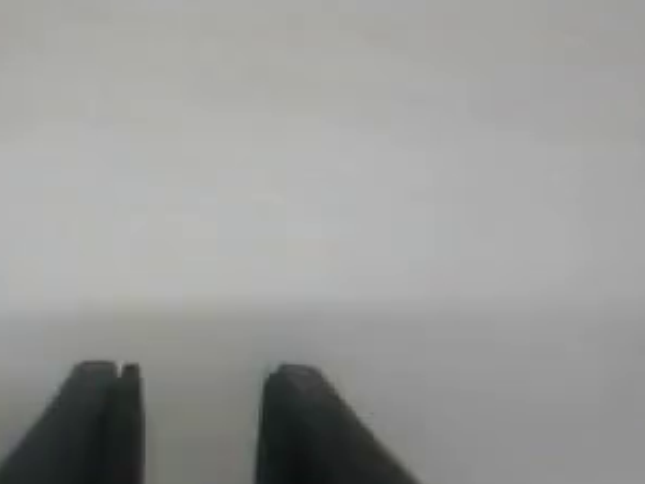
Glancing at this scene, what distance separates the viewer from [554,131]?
0.601 ft

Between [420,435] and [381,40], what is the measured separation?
6.6 centimetres

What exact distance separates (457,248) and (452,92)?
2.6 cm

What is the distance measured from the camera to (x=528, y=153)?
18.2 cm

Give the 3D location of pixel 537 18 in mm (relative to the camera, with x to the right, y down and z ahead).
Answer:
(36, -38, 185)

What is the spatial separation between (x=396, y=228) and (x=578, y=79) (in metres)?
0.040

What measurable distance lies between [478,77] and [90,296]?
7.5 centimetres

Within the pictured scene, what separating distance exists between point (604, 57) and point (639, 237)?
0.031 meters

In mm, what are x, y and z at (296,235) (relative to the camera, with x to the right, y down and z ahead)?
(-4, -1, 176)

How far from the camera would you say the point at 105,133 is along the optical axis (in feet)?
0.577

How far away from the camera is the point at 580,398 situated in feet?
0.585

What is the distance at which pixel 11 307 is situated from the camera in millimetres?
171

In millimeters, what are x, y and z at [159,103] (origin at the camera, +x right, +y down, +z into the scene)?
(-27, -23, 177)

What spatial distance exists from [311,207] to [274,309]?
0.018 metres

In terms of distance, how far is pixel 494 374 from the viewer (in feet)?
0.581

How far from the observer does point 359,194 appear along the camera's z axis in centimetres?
17.8

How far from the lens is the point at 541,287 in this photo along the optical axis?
18.0cm

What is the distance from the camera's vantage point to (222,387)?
6.80 inches
